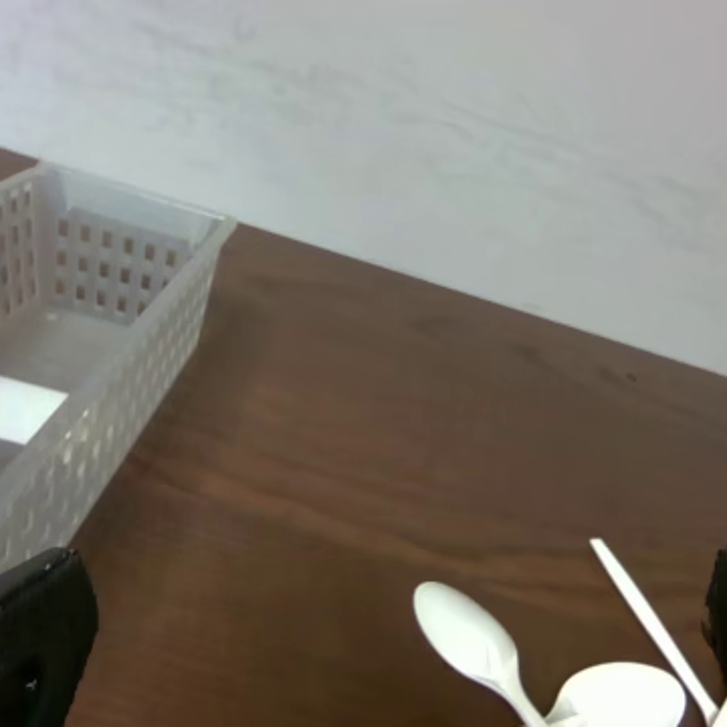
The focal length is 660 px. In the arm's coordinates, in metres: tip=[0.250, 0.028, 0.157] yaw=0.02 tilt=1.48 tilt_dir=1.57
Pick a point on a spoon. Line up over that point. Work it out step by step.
Spoon: pixel (471, 643)
Going straight down, the gripper lands: below the image
Error right in the image: about 0.081 m
Error up in the image: about 0.126 m
Image right, in the arm's axes = (cos(yaw), sin(yaw)) = (cos(0.02), sin(0.02)) = (1.000, 0.020)
Image up, in the arm's axes = (-sin(yaw), cos(yaw)) = (-0.020, 1.000)
Move = error right * image right + error up * image up = 0.081 * (1.000, 0.020) + 0.126 * (-0.020, 1.000) = (0.078, 0.128) m
New position = tip + move = (0.250, 0.028) + (0.078, 0.128) = (0.328, 0.156) m
Distance to move = sqrt(0.078^2 + 0.128^2) = 0.150 m
Already lined up (within 0.02 m)? 0.150 >= 0.02, so no
